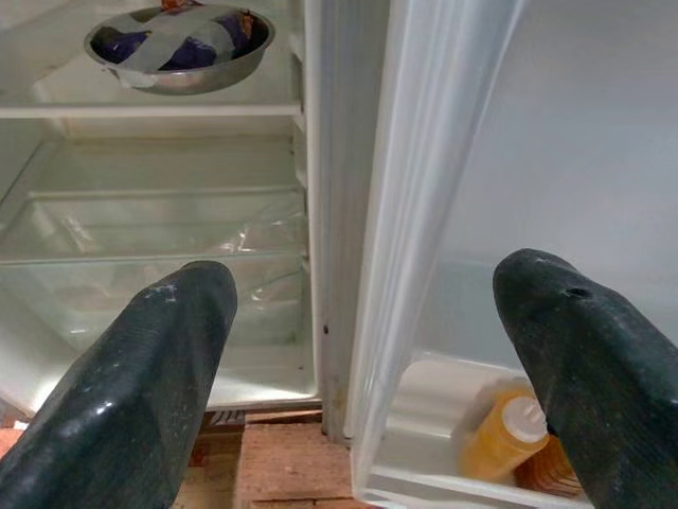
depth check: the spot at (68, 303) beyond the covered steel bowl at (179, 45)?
yes
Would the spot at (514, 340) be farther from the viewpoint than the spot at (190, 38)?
no
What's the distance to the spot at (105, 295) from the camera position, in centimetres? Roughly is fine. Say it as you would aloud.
fifty-five centimetres
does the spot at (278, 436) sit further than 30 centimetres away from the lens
yes
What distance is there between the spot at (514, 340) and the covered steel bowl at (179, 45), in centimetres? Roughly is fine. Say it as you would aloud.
thirty-eight centimetres
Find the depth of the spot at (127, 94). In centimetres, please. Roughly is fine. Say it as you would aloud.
thirty-eight centimetres
